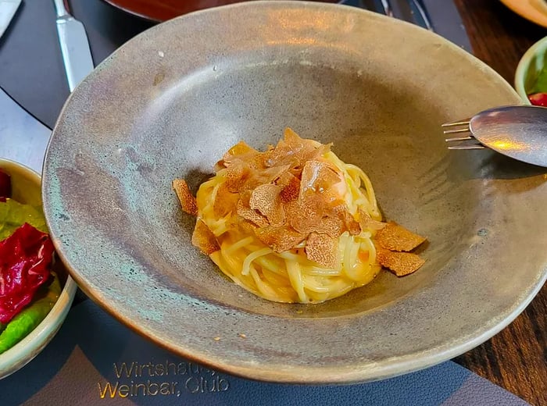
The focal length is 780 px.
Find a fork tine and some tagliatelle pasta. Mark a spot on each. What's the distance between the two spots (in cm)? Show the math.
Fork tine: at (467, 147), depth ≈ 39.5 cm
Tagliatelle pasta: at (293, 222), depth ≈ 38.1 cm
Gap in the image plane ≈ 9.7 cm
Depth gap = 39.5 − 38.1 = 1.4 cm
Distance = √(gap in the image plane² + depth gap²) = √(9.7² + 1.4²) = 9.8 cm
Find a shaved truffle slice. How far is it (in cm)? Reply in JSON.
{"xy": [280, 237], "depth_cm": 38.1}
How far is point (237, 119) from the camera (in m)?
0.45
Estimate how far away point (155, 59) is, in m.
0.42
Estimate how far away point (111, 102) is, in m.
0.40
